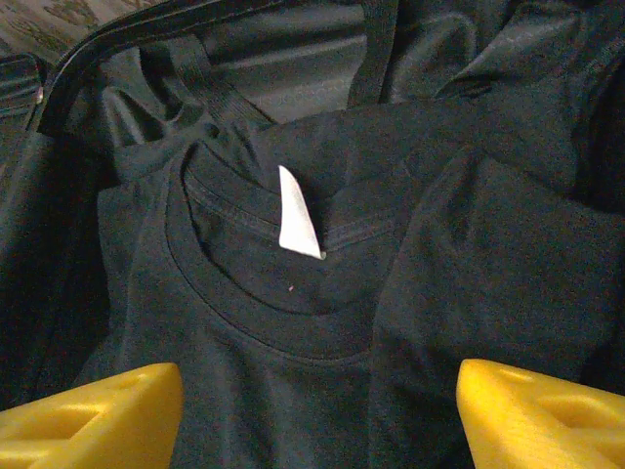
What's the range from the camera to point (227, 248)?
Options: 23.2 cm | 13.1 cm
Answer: 23.2 cm
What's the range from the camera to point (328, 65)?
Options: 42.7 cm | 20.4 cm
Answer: 20.4 cm
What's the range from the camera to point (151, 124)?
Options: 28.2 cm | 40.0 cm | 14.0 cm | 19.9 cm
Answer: 28.2 cm
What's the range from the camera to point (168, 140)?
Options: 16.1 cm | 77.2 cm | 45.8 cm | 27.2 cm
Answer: 27.2 cm
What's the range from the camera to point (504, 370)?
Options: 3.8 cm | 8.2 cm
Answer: 8.2 cm
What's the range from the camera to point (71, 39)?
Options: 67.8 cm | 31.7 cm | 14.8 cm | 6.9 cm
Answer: 31.7 cm
